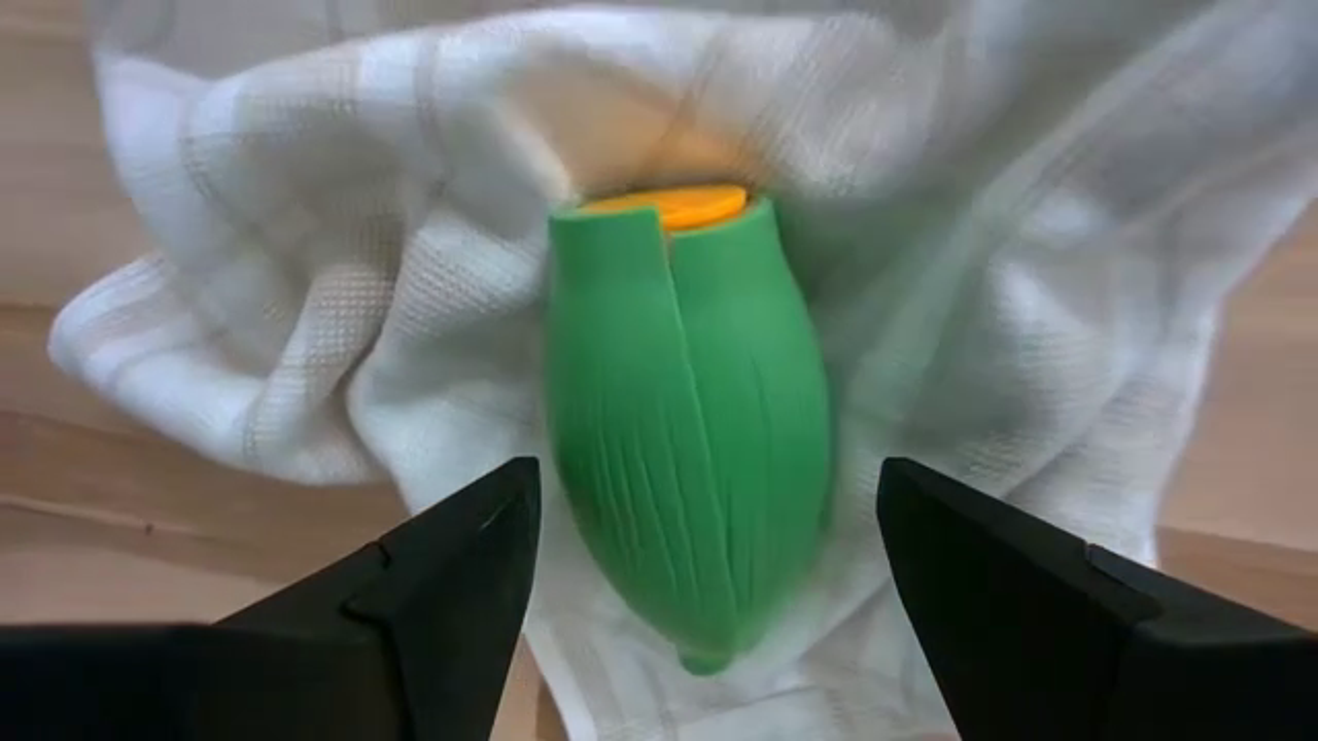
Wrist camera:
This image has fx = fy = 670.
> Which way should the wrist camera pan, right or left, to bring the white checked cloth located at (1032, 161) to the middle of the image?
right
> For the part of the white checked cloth located at (1032, 161) to be kept by the crop, which half of the frame should be trimmed off, right or left?
left
